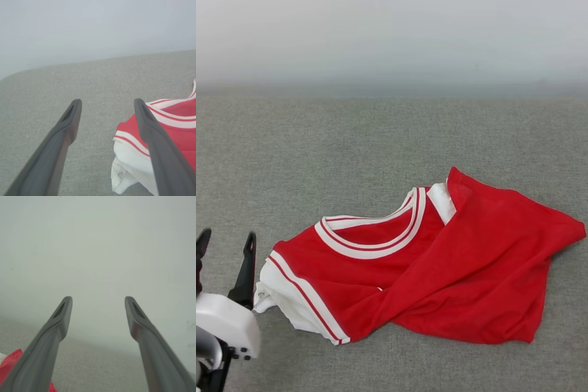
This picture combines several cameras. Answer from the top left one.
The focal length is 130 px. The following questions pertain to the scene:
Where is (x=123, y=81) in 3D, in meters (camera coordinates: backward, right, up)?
(-0.317, 0.061, 0.038)

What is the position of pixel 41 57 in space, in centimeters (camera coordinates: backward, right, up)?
(-60.6, -25.0, 17.7)

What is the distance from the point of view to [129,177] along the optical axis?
0.18 metres

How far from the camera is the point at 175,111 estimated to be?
0.22 meters

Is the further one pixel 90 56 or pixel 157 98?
pixel 90 56

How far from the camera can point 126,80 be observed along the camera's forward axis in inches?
12.53

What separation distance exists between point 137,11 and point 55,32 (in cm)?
32.5

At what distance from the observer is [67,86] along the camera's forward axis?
1.117ft

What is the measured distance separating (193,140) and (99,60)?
335 mm

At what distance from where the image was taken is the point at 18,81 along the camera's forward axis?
1.346 ft

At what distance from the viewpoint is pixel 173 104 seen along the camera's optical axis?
22.2 cm

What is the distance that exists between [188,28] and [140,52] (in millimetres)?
213

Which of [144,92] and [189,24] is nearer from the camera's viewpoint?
[144,92]

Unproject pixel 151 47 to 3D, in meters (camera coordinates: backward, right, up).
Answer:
(-0.559, 0.234, 0.225)

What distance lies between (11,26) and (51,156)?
621 millimetres

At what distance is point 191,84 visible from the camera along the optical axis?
0.895ft

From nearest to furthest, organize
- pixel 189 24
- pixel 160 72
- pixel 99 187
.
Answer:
pixel 99 187 < pixel 160 72 < pixel 189 24

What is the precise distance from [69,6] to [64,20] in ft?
0.16

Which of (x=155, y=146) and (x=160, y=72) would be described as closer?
(x=155, y=146)

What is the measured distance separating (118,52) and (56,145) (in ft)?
1.86

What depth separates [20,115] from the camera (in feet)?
0.97

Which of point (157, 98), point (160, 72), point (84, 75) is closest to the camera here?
point (157, 98)

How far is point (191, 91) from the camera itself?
0.853 ft
